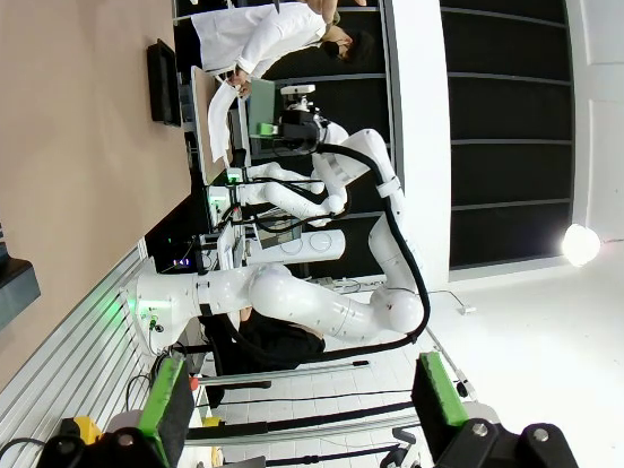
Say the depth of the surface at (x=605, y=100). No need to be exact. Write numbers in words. Four hundred sixteen centimetres.
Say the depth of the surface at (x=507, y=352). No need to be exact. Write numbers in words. Three hundred seventy-four centimetres.
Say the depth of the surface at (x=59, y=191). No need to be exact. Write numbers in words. Forty centimetres.
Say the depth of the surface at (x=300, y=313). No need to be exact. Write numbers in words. Ninety-five centimetres.
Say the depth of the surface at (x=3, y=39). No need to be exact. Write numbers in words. Twenty-eight centimetres.
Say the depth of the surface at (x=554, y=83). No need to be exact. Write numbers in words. Four hundred seventy-two centimetres.
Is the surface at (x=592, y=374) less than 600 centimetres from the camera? Yes.
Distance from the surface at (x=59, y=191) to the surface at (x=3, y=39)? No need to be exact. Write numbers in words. Nineteen centimetres.
